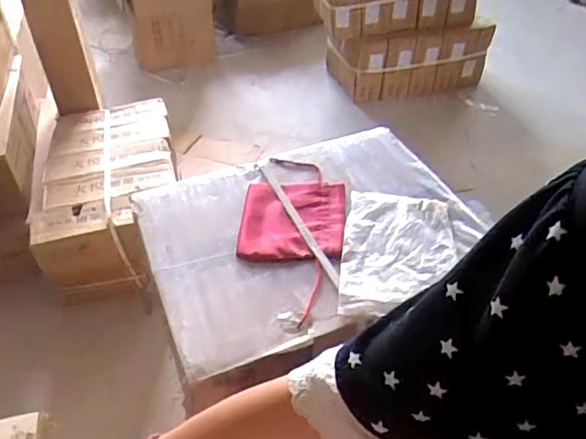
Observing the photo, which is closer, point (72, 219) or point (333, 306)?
point (333, 306)

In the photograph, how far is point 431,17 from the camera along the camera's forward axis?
2.326m

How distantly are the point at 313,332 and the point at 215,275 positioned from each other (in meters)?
0.164

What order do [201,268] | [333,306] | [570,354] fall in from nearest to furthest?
[570,354] < [333,306] < [201,268]

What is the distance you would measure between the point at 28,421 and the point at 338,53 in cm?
202.4

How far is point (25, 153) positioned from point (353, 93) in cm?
150.0

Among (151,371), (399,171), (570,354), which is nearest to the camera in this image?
(570,354)

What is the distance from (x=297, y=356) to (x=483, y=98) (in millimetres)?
2285

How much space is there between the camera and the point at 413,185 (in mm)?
845

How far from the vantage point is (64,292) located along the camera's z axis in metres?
1.706

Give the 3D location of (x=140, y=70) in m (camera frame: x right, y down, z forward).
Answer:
(-0.688, -0.672, 2.402)

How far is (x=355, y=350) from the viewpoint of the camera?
322 mm

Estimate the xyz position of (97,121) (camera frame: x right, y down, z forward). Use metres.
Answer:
(-0.737, -0.370, 2.007)

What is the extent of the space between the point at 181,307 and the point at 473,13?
2.094m

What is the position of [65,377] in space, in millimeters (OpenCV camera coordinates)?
(-633, 440, 1481)

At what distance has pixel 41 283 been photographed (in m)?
1.728

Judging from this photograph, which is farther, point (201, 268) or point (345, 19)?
point (345, 19)

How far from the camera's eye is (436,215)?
788 mm

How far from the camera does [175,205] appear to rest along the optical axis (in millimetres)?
845

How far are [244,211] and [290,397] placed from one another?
48.2 centimetres

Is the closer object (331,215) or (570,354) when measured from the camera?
(570,354)

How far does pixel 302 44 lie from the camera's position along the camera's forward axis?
91.06 inches

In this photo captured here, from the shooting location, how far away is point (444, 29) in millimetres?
2291
